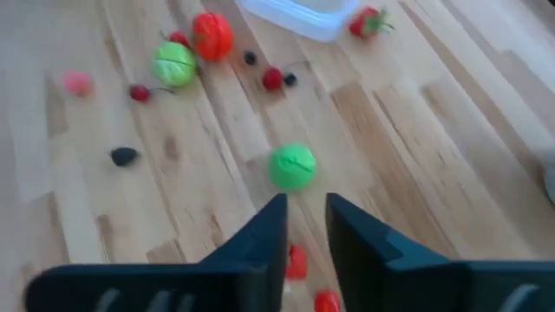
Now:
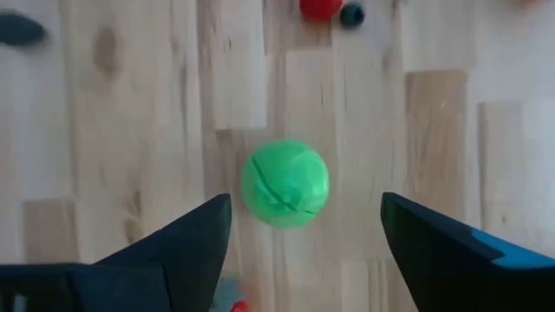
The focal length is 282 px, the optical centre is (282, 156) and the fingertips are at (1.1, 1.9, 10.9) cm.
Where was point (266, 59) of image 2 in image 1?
[256, 116]
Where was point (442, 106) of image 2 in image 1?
[354, 100]
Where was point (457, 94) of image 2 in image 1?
[359, 92]
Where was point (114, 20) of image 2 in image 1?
[171, 131]
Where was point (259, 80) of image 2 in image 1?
[257, 127]
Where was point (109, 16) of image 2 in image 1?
[168, 130]
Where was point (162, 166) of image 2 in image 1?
[222, 195]
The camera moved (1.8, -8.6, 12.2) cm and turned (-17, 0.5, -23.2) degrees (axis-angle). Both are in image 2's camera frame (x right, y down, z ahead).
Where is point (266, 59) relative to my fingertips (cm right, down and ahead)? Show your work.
In image 1: (256, 116)
Lens distortion: small
Corrected for the turn = (256, 116) rotated by (17, -0.5, 23.2) degrees = (288, 18)
Disparity in y = 18 − 59 = -41 px
Pixels from centre = 18 − 156 = -138 px
Depth = (focal length × move down − pixels from centre × move ahead) ÷ disparity = (282 × (-8.6) − (-138) × 12.2) ÷ (-41) = (-2425.2 − (-1683.6)) ÷ (-41) = -741.6 ÷ (-41) = 18.1 cm
Right of the camera = (x − centre x) × depth ÷ focal length = (266 − 282) × 18.1 ÷ 282 = -1.0 cm
Down from the camera = (y − centre y) × depth ÷ focal length = (59 − 156) × 18.1 ÷ 282 = -6.2 cm
From the fingertips = (right, down, depth) − fingertips = (-1.0, -6.2, 18.1) − (1.1, 1.9, 10.9) = (-2.1, -8.1, 7.2) cm
Between the fingers? no
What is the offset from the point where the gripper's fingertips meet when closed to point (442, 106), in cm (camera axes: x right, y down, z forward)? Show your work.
In image 1: (354, 100)
Lens distortion: small
Corrected for the turn = (354, 100) rotated by (17, -0.5, 23.2) degrees = (393, 45)
Disparity in y = 45 − 106 = -61 px
Pixels from centre = 45 − 156 = -111 px
Depth = (focal length × move down − pixels from centre × move ahead) ÷ disparity = (282 × (-8.6) − (-111) × 12.2) ÷ (-61) = (-2425.2 − (-1354.2)) ÷ (-61) = -1071 ÷ (-61) = 17.6 cm
Right of the camera ≈ 10.1 cm
Down from the camera ≈ -3.2 cm
From the fingertips = (right, down, depth) − fingertips = (10.1, -3.2, 17.6) − (1.1, 1.9, 10.9) = (9.0, -5.1, 6.7) cm
Between the fingers? no
